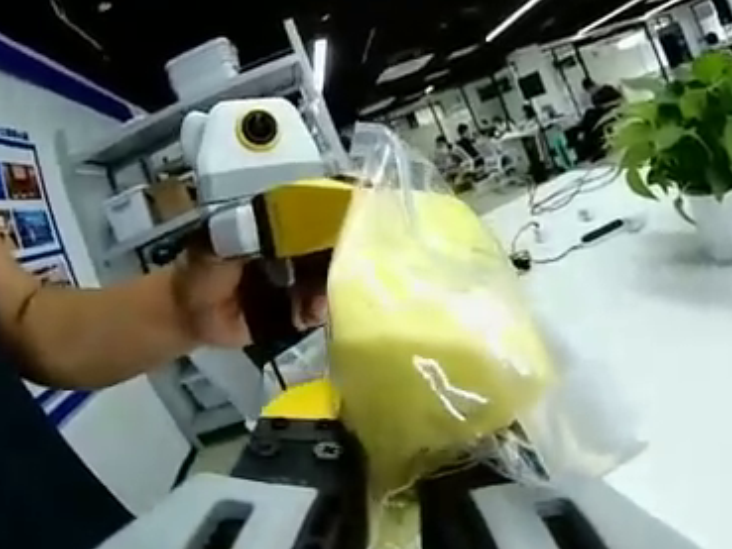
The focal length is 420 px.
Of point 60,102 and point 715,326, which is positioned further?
point 60,102

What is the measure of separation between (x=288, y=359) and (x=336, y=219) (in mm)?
1156

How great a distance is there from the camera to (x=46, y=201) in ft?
5.729

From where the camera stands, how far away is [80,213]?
2.043 m

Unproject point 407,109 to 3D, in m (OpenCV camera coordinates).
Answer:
(0.586, -2.338, 5.620)

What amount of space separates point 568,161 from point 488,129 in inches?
51.86

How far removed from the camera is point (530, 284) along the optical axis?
2.752 ft

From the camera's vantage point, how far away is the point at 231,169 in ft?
0.770

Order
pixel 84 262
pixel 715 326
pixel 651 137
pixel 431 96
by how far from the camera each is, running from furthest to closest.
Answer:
pixel 431 96 > pixel 84 262 > pixel 651 137 > pixel 715 326

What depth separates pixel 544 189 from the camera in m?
1.549

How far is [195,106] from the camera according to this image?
1914mm

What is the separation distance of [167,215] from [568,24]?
18.693 ft

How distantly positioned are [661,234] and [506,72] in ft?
17.700

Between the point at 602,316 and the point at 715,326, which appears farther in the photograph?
the point at 602,316

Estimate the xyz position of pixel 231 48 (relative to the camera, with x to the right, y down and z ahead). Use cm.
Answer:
(-82.7, -129.3, 211.7)

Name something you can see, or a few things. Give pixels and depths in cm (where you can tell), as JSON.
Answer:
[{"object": "clear plastic bag", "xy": [562, 409]}, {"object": "yellow silicone block", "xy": [421, 320]}, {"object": "potted green plant", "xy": [721, 129], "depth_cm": 37.2}]

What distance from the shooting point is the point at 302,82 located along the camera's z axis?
6.995 feet

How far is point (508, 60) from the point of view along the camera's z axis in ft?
16.966
